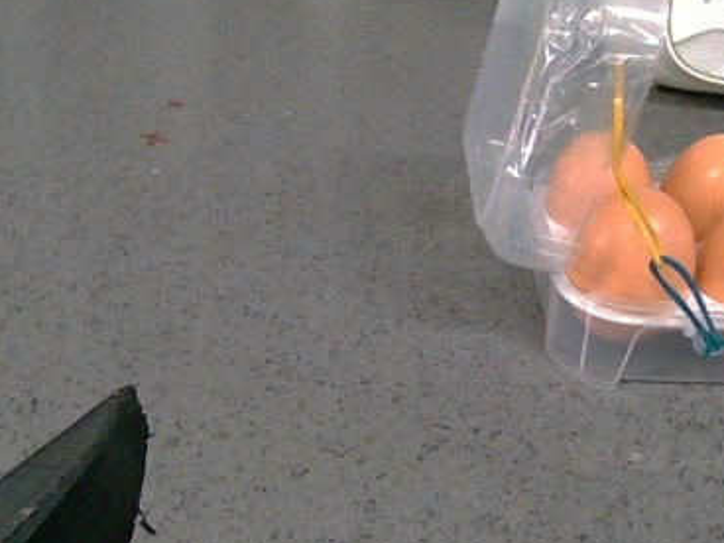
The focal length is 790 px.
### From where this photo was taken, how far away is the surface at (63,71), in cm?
Roughly 52.0 centimeters from the viewpoint.

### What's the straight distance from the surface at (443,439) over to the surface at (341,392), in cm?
It comes to 4.0 centimeters.

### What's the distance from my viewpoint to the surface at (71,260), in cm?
33.4 centimeters, roughly.

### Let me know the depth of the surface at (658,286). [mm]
Roughly 253 millimeters from the viewpoint.

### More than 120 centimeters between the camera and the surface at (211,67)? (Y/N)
N

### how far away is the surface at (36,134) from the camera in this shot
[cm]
43.6 centimeters from the camera.

